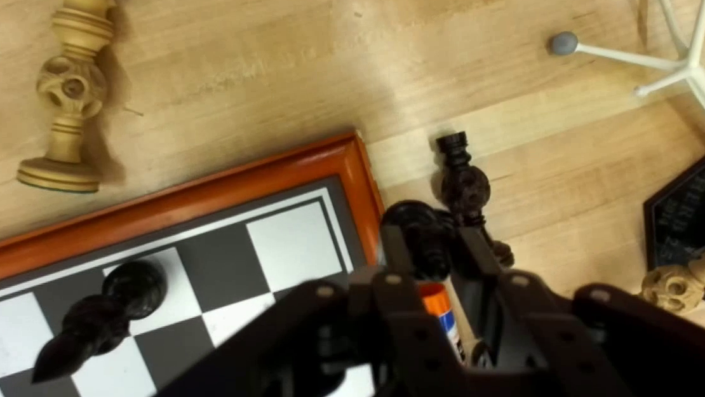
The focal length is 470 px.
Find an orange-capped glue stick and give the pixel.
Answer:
(439, 303)

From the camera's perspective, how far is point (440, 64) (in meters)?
0.256

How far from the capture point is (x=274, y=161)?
9.62 inches

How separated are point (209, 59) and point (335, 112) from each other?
0.072 m

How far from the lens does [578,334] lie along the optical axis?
0.320 ft

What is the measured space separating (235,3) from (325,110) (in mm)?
72

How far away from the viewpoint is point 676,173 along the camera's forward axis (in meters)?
0.271

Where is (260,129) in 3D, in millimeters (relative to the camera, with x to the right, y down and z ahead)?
(-51, -38, 256)

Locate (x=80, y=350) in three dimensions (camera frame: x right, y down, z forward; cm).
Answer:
(-10.4, 5.8, 17.5)

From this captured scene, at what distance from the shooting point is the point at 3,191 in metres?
0.253

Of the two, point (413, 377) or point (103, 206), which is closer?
point (413, 377)

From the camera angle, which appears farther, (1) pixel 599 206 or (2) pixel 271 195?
(1) pixel 599 206

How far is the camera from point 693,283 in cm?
22.8

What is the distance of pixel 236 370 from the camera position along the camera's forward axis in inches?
3.54

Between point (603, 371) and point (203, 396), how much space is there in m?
0.074

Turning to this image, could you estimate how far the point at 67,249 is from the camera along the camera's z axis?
24.7 centimetres

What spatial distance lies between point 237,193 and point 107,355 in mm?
119
